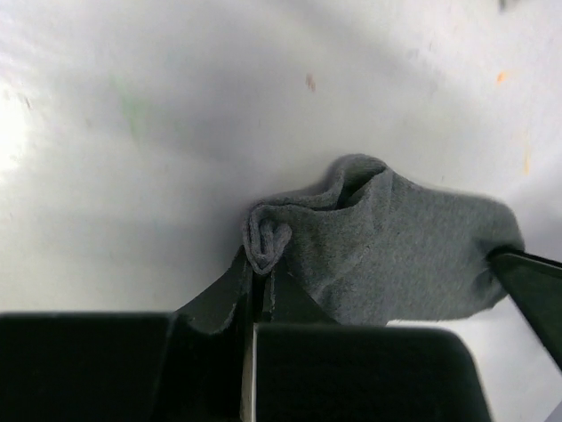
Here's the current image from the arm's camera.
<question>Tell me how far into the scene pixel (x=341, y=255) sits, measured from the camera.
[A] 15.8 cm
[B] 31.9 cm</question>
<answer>A</answer>
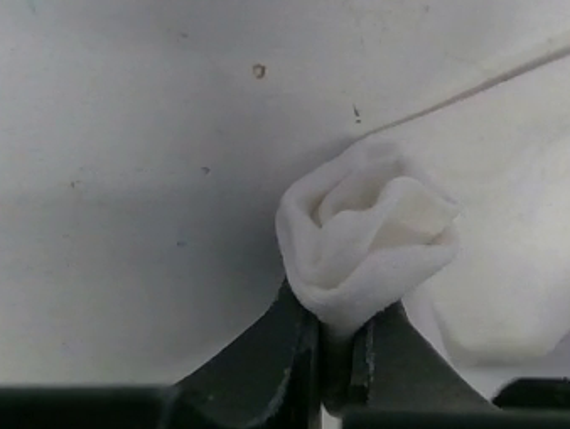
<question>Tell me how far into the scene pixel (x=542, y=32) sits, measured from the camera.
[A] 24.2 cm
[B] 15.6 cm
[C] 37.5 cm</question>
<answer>B</answer>
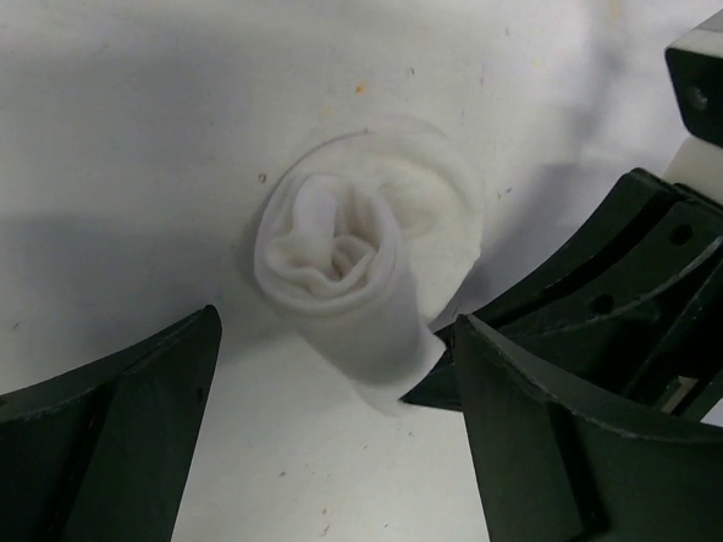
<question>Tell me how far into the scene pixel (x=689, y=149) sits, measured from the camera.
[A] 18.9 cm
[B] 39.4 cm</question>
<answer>A</answer>
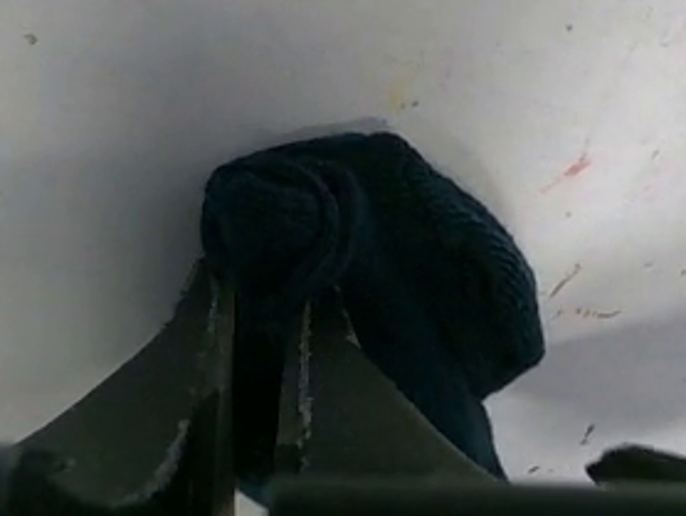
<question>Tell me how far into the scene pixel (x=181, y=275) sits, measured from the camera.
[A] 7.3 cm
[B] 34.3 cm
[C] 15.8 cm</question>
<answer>C</answer>
